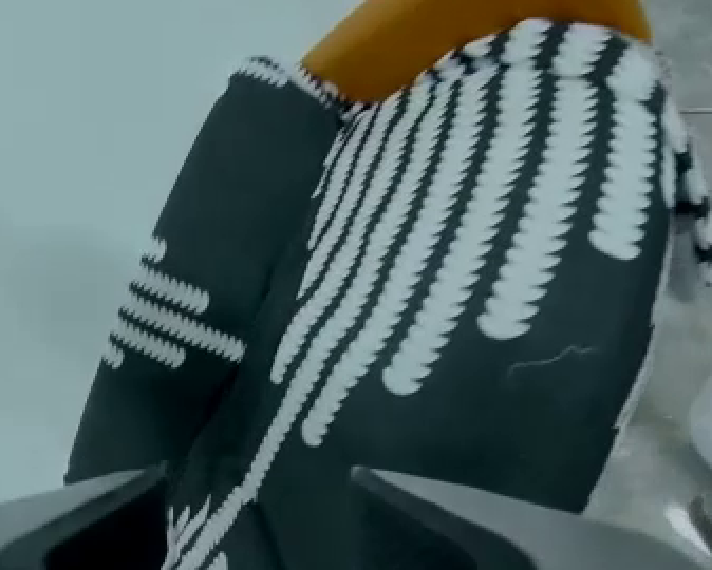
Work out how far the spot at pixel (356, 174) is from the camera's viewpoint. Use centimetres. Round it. 58
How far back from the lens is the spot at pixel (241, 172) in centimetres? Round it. 63
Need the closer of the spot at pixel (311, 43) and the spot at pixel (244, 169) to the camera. spot at pixel (244, 169)
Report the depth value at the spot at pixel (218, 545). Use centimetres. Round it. 40
